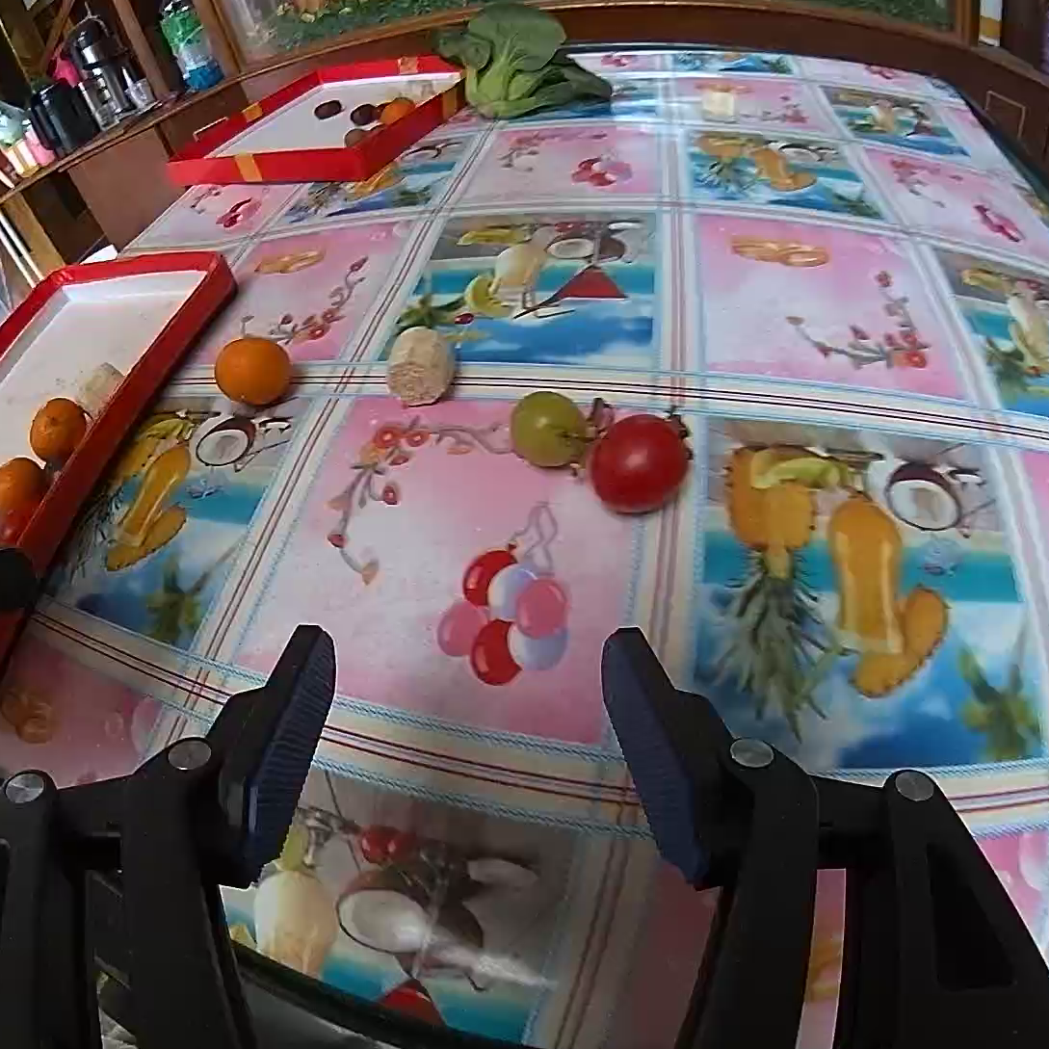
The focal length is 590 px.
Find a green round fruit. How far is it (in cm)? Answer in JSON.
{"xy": [551, 433], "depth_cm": 19.2}
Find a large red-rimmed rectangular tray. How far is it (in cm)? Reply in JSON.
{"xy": [235, 155], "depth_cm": 43.2}
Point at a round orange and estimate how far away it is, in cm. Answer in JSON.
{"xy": [251, 373], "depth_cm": 24.6}
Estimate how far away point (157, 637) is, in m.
0.20
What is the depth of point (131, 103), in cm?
129.3
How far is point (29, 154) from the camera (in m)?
1.26
